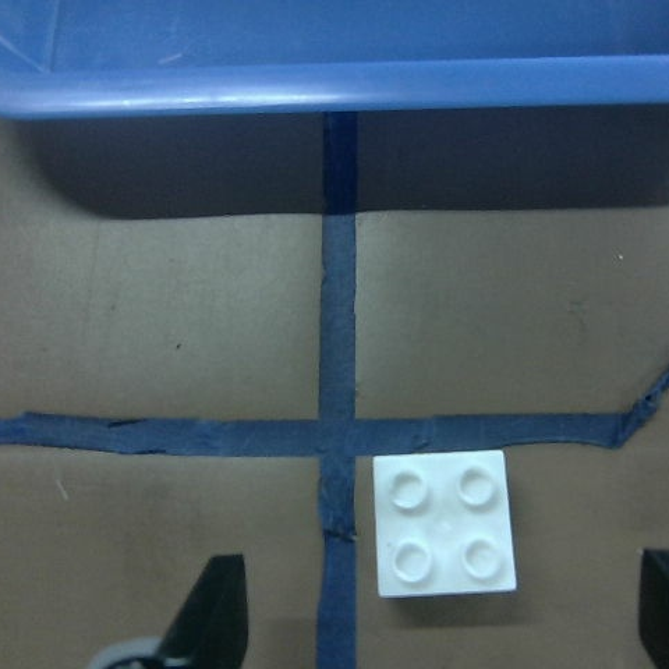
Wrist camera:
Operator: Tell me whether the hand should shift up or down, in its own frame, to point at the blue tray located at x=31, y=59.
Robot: up
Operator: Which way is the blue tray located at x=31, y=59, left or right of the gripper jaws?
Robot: left
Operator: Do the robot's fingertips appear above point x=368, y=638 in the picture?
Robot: yes
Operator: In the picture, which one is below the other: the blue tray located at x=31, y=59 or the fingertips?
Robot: the fingertips
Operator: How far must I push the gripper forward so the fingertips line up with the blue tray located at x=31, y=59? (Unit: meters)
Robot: 0.06
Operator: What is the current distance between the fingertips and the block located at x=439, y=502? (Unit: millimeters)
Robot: 18
